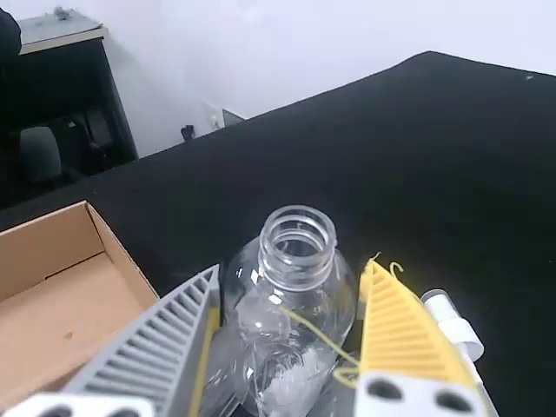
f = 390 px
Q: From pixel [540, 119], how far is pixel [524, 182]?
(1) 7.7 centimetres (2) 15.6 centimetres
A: (2) 15.6 centimetres
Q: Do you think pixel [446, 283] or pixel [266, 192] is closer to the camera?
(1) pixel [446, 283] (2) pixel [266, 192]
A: (1) pixel [446, 283]
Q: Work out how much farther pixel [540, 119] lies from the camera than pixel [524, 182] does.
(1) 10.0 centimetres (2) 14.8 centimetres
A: (1) 10.0 centimetres
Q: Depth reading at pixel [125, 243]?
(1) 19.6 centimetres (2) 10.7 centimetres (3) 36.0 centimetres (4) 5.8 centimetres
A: (3) 36.0 centimetres
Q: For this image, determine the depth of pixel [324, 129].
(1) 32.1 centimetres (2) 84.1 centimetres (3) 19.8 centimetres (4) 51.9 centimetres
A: (4) 51.9 centimetres
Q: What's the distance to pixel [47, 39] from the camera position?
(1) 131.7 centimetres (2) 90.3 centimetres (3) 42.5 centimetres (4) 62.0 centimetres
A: (1) 131.7 centimetres
